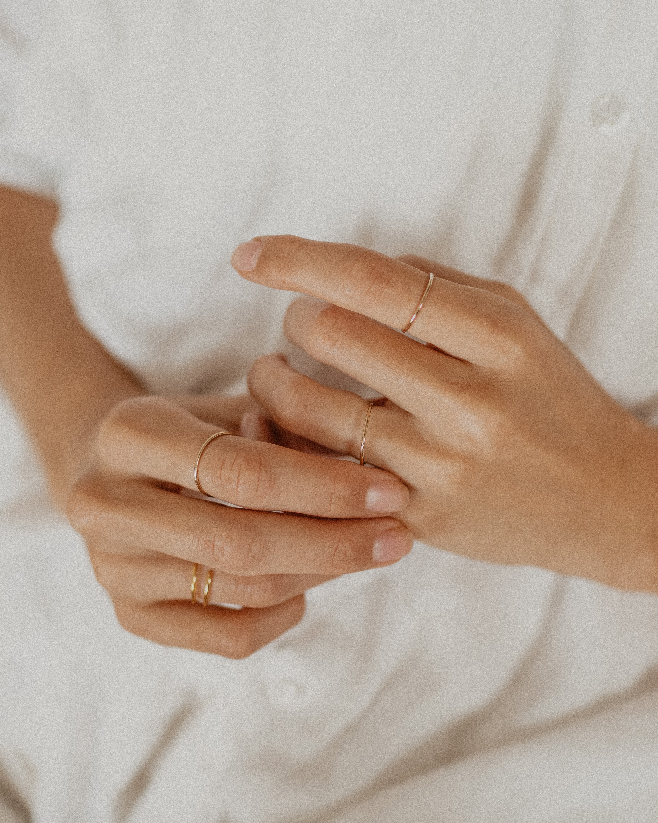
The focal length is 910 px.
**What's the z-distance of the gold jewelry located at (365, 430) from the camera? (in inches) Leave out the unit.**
10.1

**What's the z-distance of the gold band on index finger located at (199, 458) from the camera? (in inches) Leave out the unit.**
9.7

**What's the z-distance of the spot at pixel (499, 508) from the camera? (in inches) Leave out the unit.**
10.7

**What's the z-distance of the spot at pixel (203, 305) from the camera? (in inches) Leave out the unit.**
12.5

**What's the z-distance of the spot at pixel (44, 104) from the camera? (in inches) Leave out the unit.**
11.7

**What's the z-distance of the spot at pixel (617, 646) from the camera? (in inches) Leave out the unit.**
12.4

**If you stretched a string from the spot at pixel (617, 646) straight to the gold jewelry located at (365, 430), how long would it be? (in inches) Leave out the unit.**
5.2

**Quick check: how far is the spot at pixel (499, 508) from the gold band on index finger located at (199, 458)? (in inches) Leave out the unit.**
3.6

